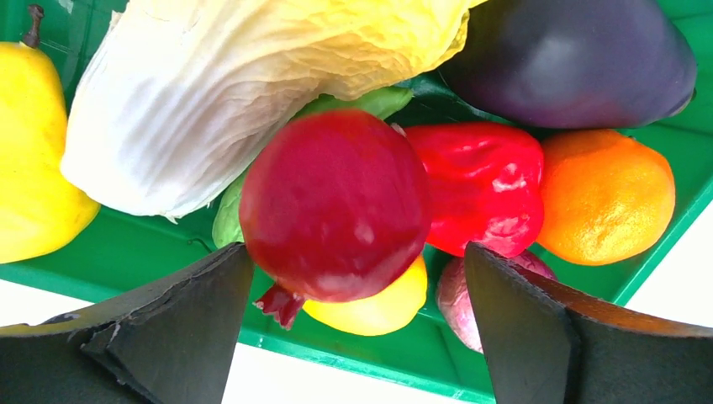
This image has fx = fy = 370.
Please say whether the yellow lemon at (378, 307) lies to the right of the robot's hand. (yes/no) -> yes
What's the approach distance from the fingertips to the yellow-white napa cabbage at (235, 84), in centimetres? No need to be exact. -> Along the gripper's pointing direction, the yellow-white napa cabbage at (235, 84) lies ahead of the fingertips by 3 cm.
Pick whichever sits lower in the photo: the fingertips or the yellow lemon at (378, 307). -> In the photo, the yellow lemon at (378, 307) appears lower than the fingertips.
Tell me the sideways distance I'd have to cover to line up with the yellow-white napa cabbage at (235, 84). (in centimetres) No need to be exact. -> The TCP must translate sideways to align with the yellow-white napa cabbage at (235, 84), by 4 cm left.
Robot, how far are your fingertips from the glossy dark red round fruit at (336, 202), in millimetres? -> The Euclidean distance from the gripper fingertips to the glossy dark red round fruit at (336, 202) is 38 mm.
